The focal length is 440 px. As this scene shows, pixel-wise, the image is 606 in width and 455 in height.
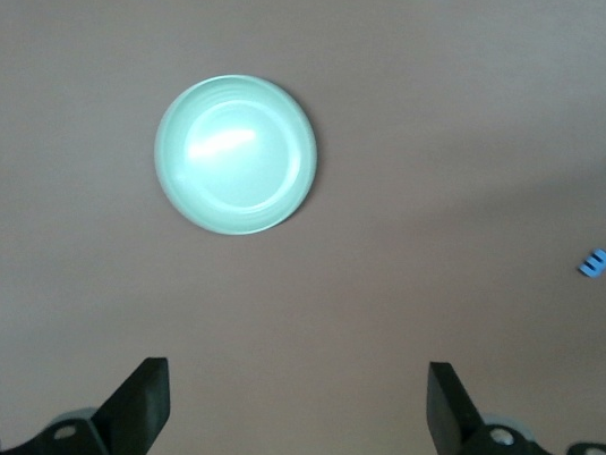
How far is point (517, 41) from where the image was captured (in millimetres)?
523

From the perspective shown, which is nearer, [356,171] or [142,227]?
[356,171]

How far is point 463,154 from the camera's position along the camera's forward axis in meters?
0.556

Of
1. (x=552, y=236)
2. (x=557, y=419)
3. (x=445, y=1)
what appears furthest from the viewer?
(x=557, y=419)

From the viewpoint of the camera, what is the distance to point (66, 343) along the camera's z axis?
663 mm

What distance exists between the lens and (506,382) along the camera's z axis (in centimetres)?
61.7

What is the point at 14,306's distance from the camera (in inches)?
25.87

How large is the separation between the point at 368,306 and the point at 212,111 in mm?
335

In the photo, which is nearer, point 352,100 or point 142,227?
point 352,100

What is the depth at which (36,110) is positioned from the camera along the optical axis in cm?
59.5

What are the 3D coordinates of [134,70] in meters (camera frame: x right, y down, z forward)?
(-0.218, -0.202, 0.573)

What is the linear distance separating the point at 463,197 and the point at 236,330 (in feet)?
1.198

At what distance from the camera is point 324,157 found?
57.3cm

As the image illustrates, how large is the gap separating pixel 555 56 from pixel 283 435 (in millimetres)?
642

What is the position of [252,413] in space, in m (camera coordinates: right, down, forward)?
(-0.075, 0.276, 0.661)

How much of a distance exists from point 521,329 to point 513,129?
276 mm

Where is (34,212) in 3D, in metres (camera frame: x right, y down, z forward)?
(-0.371, -0.021, 0.624)

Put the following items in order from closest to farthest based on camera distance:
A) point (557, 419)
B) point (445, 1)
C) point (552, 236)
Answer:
point (445, 1) < point (552, 236) < point (557, 419)

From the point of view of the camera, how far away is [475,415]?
115 millimetres

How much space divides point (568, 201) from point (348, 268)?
304 millimetres

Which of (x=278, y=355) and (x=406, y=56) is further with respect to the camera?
(x=278, y=355)

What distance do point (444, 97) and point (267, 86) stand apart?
22.3 centimetres

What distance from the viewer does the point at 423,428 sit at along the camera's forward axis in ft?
2.109
